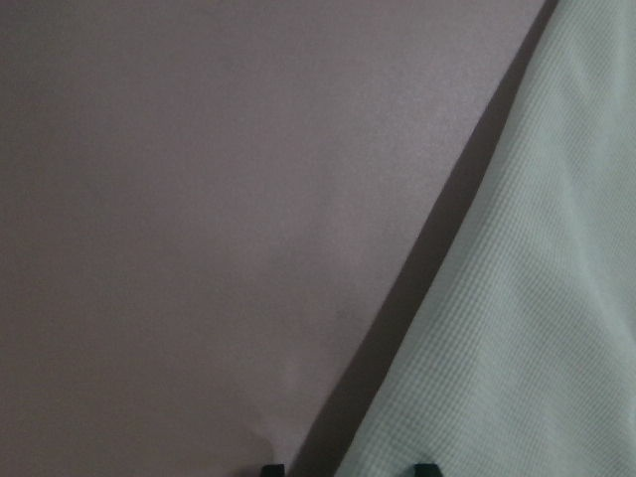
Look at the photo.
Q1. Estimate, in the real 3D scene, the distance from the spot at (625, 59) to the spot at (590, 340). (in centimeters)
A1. Close to 14.0 centimetres.

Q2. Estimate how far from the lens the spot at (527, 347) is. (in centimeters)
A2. I'd estimate 18.5 centimetres.

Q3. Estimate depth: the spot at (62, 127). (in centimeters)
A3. Around 13.3 centimetres.

